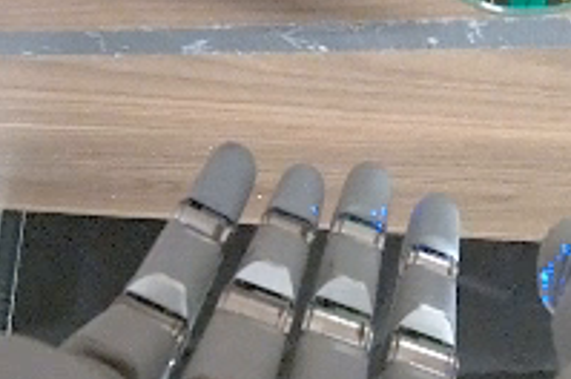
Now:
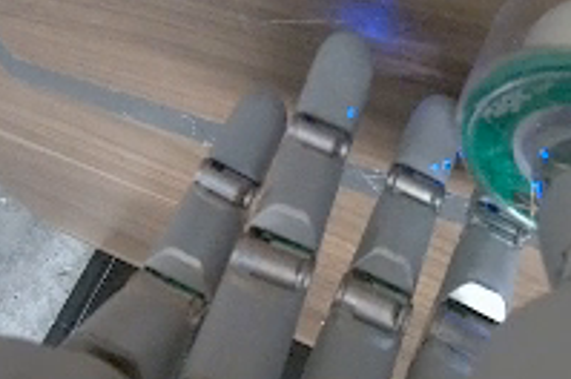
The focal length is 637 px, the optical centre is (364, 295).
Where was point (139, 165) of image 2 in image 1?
[45, 101]
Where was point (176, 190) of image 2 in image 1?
[88, 119]
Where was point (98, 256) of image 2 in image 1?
[7, 217]
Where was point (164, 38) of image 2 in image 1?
out of view
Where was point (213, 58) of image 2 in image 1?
out of view
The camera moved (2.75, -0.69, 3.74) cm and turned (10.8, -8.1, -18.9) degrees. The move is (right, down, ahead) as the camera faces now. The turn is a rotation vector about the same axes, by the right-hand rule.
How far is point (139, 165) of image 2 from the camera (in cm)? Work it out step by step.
In image 1: (45, 101)
Lens distortion: small, but non-square pixels can throw off triangulation
Depth by eye ≈ 33.3 cm
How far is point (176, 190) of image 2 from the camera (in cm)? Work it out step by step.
In image 1: (88, 119)
Lens distortion: small, but non-square pixels can throw off triangulation
Depth by eye ≈ 33.9 cm
